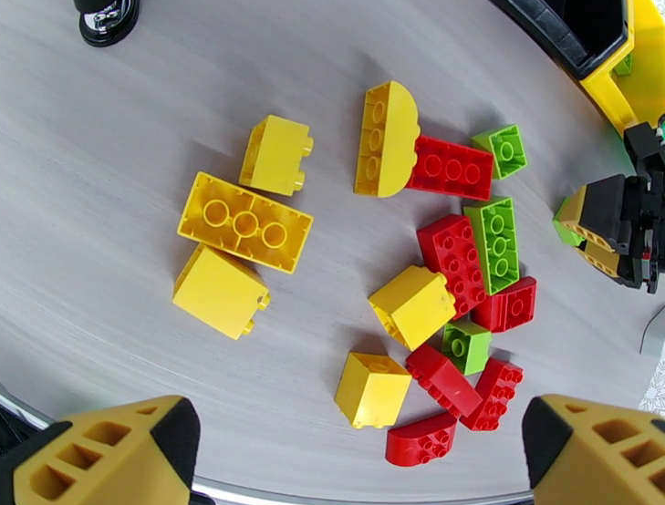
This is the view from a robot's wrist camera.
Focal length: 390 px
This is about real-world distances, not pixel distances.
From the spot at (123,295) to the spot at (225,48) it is 5.8 in.
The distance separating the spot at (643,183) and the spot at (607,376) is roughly 13.6 in.
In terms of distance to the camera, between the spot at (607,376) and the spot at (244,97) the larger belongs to the spot at (607,376).
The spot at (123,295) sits 7.4 in from the camera.
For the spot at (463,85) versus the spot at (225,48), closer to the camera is the spot at (225,48).
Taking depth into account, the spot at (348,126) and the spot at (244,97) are 2.5 in apart.
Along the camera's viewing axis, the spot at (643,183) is 8.6 in out.
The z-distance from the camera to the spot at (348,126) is 8.6 in.
